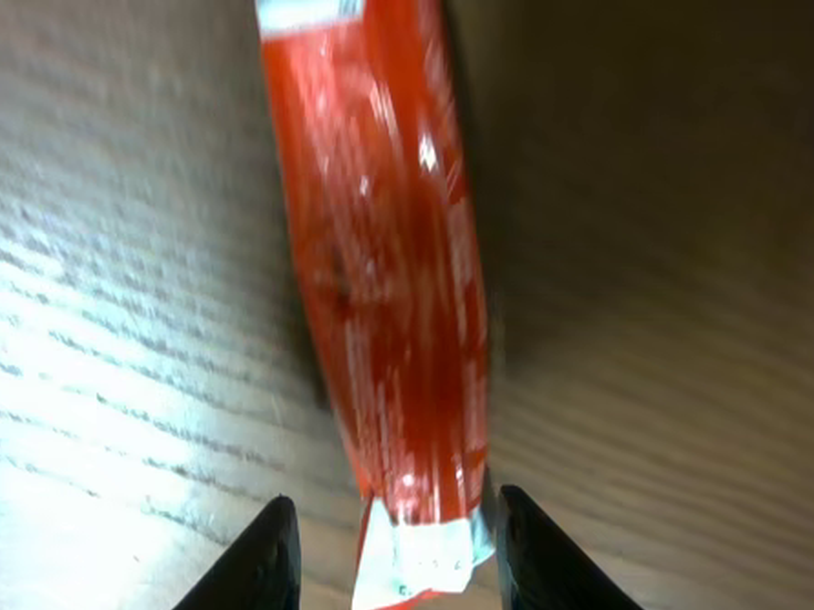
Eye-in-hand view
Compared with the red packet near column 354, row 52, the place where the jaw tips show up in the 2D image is lower.
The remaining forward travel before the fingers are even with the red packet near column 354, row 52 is 22 mm.
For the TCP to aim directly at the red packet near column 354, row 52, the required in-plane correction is 4 mm to the left and 72 mm up.
